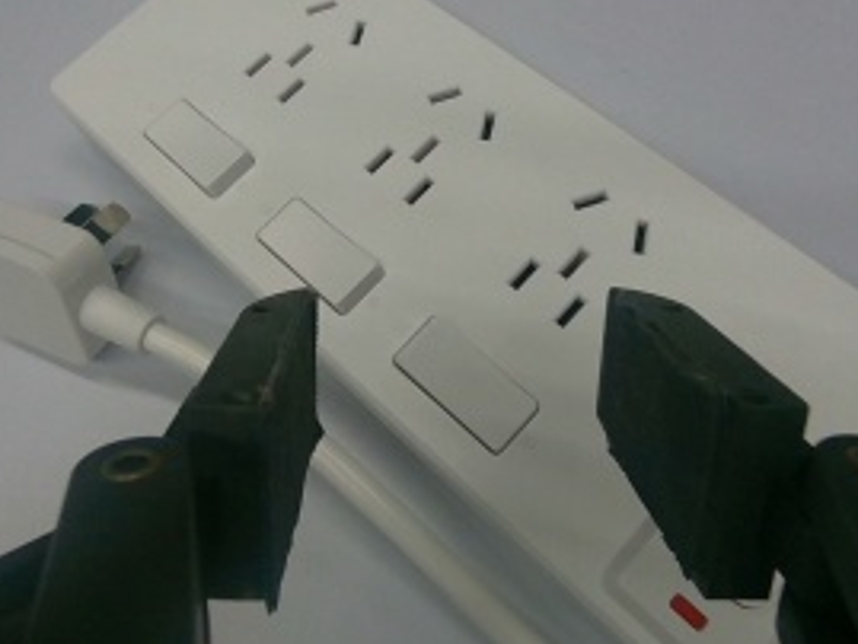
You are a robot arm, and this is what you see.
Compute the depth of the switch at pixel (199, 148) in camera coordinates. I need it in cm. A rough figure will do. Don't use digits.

Seventeen centimetres

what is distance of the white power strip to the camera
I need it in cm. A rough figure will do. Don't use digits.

Sixteen centimetres

